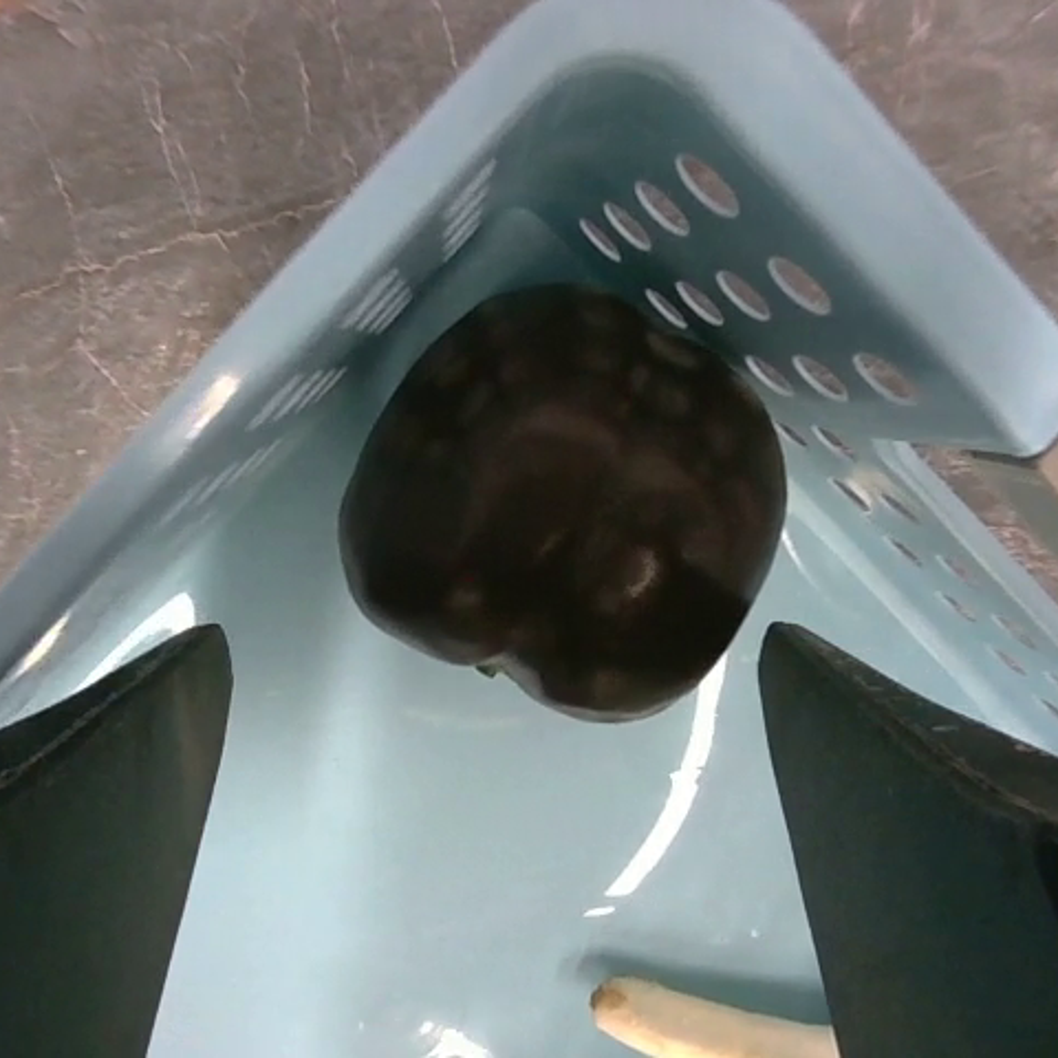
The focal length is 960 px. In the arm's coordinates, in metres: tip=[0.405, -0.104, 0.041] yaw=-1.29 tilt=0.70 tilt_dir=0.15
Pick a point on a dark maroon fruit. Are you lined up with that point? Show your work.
Dark maroon fruit: pixel (565, 486)
Where the gripper would land if lowered vertically: (494, 650)
Error right in the picture ~ 0.007 m
Error up in the picture ~ 0.028 m
Picture right, in the arm's axes = (cos(yaw), sin(yaw)) = (cos(-1.29), sin(-1.29)) = (0.277, -0.961)
Picture up, in the arm's axes = (-sin(yaw), cos(yaw)) = (0.961, 0.277)
Move = error right * picture right + error up * picture up = 0.007 * (0.277, -0.961) + 0.028 * (0.961, 0.277) = (0.029, 0.001) m
New position = tip + move = (0.405, -0.104) + (0.029, 0.001) = (0.434, -0.103) m
Length of the move = sqrt(0.029**2 + 0.001**2) = 0.029 m
Lined up (within 0.02 m)? 0.029 >= 0.02, so no
